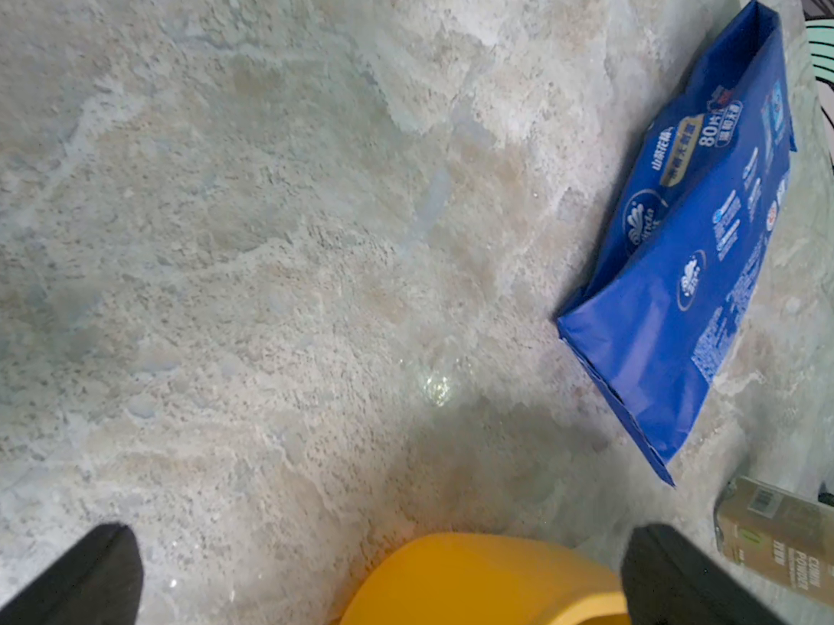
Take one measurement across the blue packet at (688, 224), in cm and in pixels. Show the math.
Actual size ≈ 21.5 cm
Endpoints: (612, 408), (777, 15)
Apparent size = sqrt((777 - 612)^2 + (408 - 15)^2) = 426 px
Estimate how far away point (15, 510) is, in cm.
11.8
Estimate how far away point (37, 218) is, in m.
0.116
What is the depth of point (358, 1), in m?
0.160
